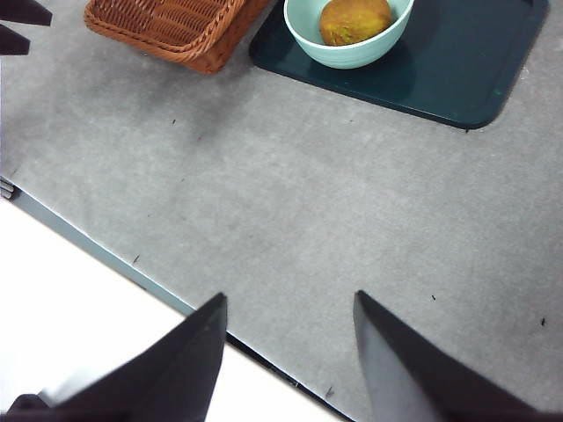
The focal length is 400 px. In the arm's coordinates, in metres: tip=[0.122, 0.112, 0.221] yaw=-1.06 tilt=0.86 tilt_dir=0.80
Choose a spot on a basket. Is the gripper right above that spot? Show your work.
Basket: at (206, 37)
Spot straight below the gripper: (371, 359)
Offset right in the picture ≈ -0.124 m
Offset up in the picture ≈ 0.290 m
Picture right, in the arm's axes = (cos(yaw), sin(yaw)) = (cos(-1.06), sin(-1.06)) = (0.489, -0.872)
Picture up, in the arm's axes = (-sin(yaw), cos(yaw)) = (0.872, 0.489)
Move = offset right × picture right + offset up × picture up = -0.124 × (0.489, -0.872) + 0.290 × (0.872, 0.489) = (0.192, 0.250) m
New position = tip + move = (0.122, 0.112) + (0.192, 0.250) = (0.314, 0.362) m
Distance to move = √(0.192² + 0.250²) = 0.315 m
Lined up (within 0.02 m)? 0.315 ≥ 0.02, so no
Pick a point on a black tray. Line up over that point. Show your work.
Black tray: at (450, 70)
Spot straight below the gripper: (371, 359)
Offset right in the picture ≈ 0.096 m
Offset up in the picture ≈ 0.250 m
Picture right, in the arm's axes = (cos(yaw), sin(yaw)) = (cos(-1.06), sin(-1.06)) = (0.489, -0.872)
Picture up, in the arm's axes = (-sin(yaw), cos(yaw)) = (0.872, 0.489)
Move = offset right × picture right + offset up × picture up = 0.096 × (0.489, -0.872) + 0.250 × (0.872, 0.489) = (0.265, 0.039) m
New position = tip + move = (0.122, 0.112) + (0.265, 0.039) = (0.387, 0.151) m
Distance to move = √(0.265² + 0.039²) = 0.268 m
Lined up before moving (within 0.02 m)? 0.268 ≥ 0.02, so no
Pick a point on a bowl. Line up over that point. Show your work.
Bowl: at (302, 13)
Spot straight below the gripper: (371, 359)
Offset right in the picture ≈ -0.034 m
Offset up in the picture ≈ 0.314 m
Picture right, in the arm's axes = (cos(yaw), sin(yaw)) = (cos(-1.06), sin(-1.06)) = (0.489, -0.872)
Picture up, in the arm's axes = (-sin(yaw), cos(yaw)) = (0.872, 0.489)
Move = offset right × picture right + offset up × picture up = -0.034 × (0.489, -0.872) + 0.314 × (0.872, 0.489) = (0.257, 0.183) m
New position = tip + move = (0.122, 0.112) + (0.257, 0.183) = (0.379, 0.295) m
Distance to move = √(0.257² + 0.183²) = 0.315 m
Lined up before moving (within 0.02 m)? 0.315 ≥ 0.02, so no
